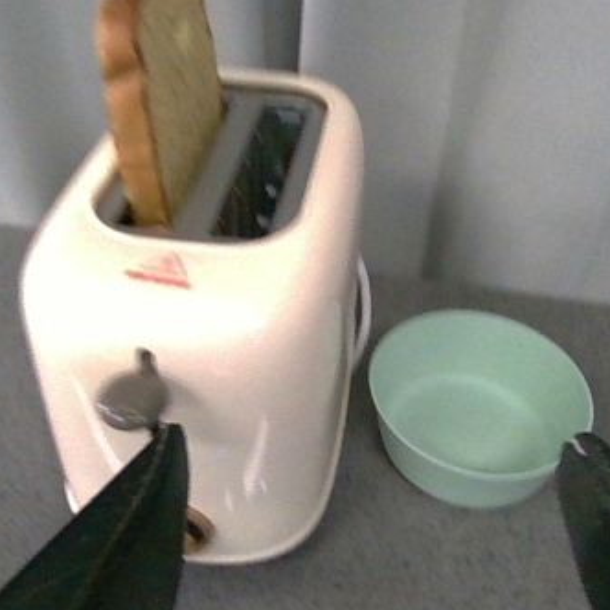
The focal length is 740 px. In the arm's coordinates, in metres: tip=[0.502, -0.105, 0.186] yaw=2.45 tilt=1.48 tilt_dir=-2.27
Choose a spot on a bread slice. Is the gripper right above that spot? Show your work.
Bread slice: pixel (166, 78)
Where the gripper would land: below the picture
Offset right in the picture ≈ -0.065 m
Offset up in the picture ≈ 0.238 m
Picture right, in the arm's axes = (cos(yaw), sin(yaw)) = (cos(2.45), sin(2.45)) = (-0.770, 0.638)
Picture up, in the arm's axes = (-sin(yaw), cos(yaw)) = (-0.638, -0.770)
Move = offset right · picture right + offset up · picture up = -0.065 · (-0.770, 0.638) + 0.238 · (-0.638, -0.770) = (-0.102, -0.225) m
Target = tip + move = (0.502, -0.105) + (-0.102, -0.225) = (0.400, -0.330) m
Distance to move = √((-0.102)² + (-0.225)²) = 0.247 m
Lined up (within 0.02 m)? 0.247 ≥ 0.02, so no
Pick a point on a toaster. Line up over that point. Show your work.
Toaster: pixel (201, 364)
Where the gripper would land: below the picture
Offset right in the picture ≈ -0.037 m
Offset up in the picture ≈ 0.129 m
Picture right, in the arm's axes = (cos(yaw), sin(yaw)) = (cos(2.45), sin(2.45)) = (-0.770, 0.638)
Picture up, in the arm's axes = (-sin(yaw), cos(yaw)) = (-0.638, -0.770)
Move = offset right · picture right + offset up · picture up = -0.037 · (-0.770, 0.638) + 0.129 · (-0.638, -0.770) = (-0.054, -0.123) m
Target = tip + move = (0.502, -0.105) + (-0.054, -0.123) = (0.448, -0.228) m
Distance to move = √((-0.054)² + (-0.123)²) = 0.134 m
Lined up already (within 0.02 m)? 0.134 ≥ 0.02, so no
